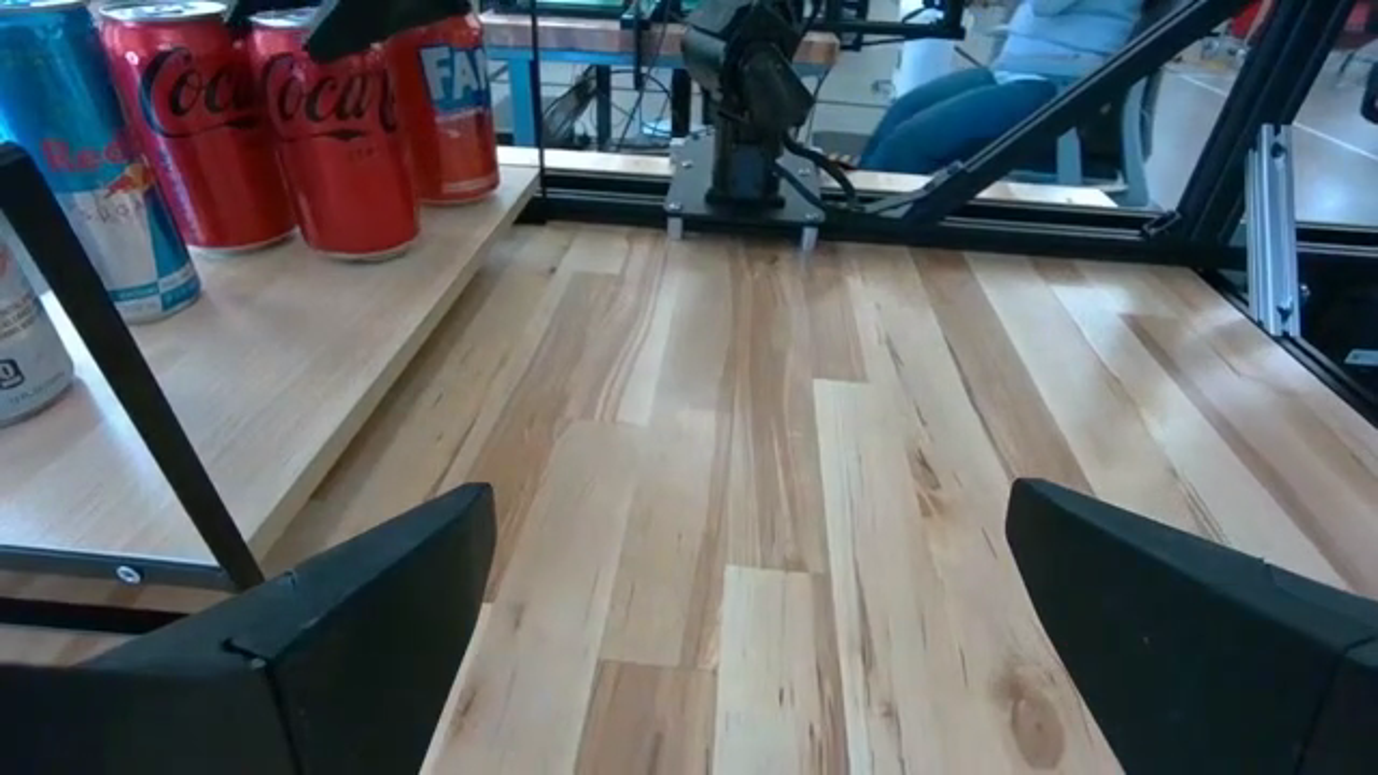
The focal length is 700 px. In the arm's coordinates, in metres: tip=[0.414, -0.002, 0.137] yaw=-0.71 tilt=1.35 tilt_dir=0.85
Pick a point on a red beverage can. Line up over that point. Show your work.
Red beverage can: at (438, 57)
Spot straight below the gripper: below the picture
Offset right in the picture ~ -0.166 m
Offset up in the picture ~ 0.377 m
Picture right, in the arm's axes = (cos(yaw), sin(yaw)) = (cos(-0.71), sin(-0.71)) = (0.758, -0.652)
Picture up, in the arm's axes = (-sin(yaw), cos(yaw)) = (0.652, 0.758)
Move = offset right * picture right + offset up * picture up = -0.166 * (0.758, -0.652) + 0.377 * (0.652, 0.758) = (0.120, 0.394) m
Goal = tip + move = (0.414, -0.002) + (0.120, 0.394) = (0.534, 0.392) m
Distance to move = sqrt(0.120**2 + 0.394**2) = 0.412 m
Lined up to begin with (within 0.02 m)? 0.412 >= 0.02, so no
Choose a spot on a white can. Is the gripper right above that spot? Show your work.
White can: at (35, 362)
Spot straight below the gripper: below the picture
Offset right in the picture ~ -0.266 m
Offset up in the picture ~ 0.153 m
Picture right, in the arm's axes = (cos(yaw), sin(yaw)) = (cos(-0.71), sin(-0.71)) = (0.758, -0.652)
Picture up, in the arm's axes = (-sin(yaw), cos(yaw)) = (0.652, 0.758)
Move = offset right * picture right + offset up * picture up = -0.266 * (0.758, -0.652) + 0.153 * (0.652, 0.758) = (-0.102, 0.289) m
Goal = tip + move = (0.414, -0.002) + (-0.102, 0.289) = (0.312, 0.287) m
Distance to move = sqrt((-0.102)**2 + 0.289**2) = 0.306 m
Lined up (within 0.02 m)? 0.306 >= 0.02, so no
